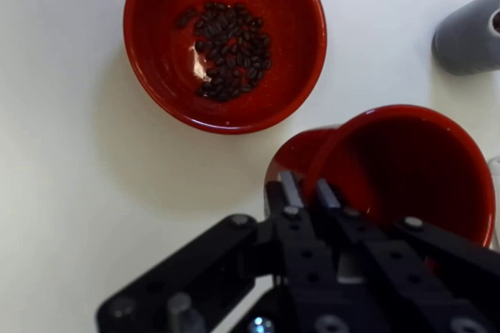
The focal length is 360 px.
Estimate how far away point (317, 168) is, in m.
0.15
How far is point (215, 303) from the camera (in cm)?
10.8
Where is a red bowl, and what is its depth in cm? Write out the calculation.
Location: (283, 1)
Edge pixels: (129, 57), (324, 57)
Apparent size = 324 - 129 = 195 px
Real size ~ 15.4 cm
Depth = focal length * real size / apparent size = 360 * 15.4 / 195 = 28.4 cm
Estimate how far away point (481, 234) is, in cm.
16.0
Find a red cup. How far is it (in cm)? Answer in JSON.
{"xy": [400, 158], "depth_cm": 20.1}
